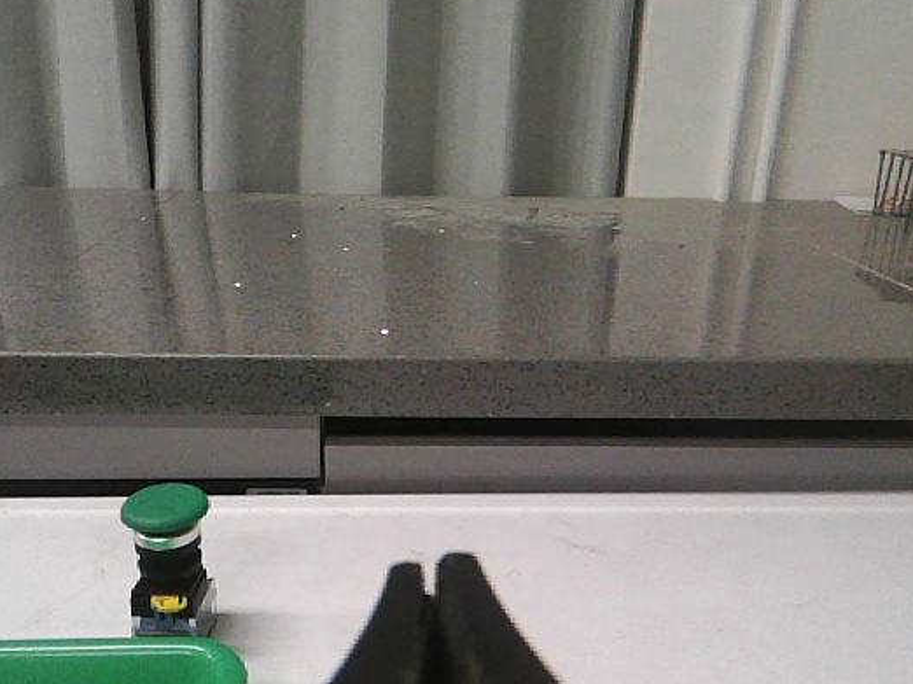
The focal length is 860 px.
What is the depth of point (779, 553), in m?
0.513
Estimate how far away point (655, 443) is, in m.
0.567
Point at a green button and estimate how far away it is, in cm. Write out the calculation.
Location: (163, 508)
Edge pixels: (121, 509), (207, 509)
Apparent size = 207 − 121 = 86 px
True size ≈ 3.8 cm
Distance from the camera = focal length × true size / apparent size = 860 × 3.8 / 86 = 38.0 cm
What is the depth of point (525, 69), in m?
1.068
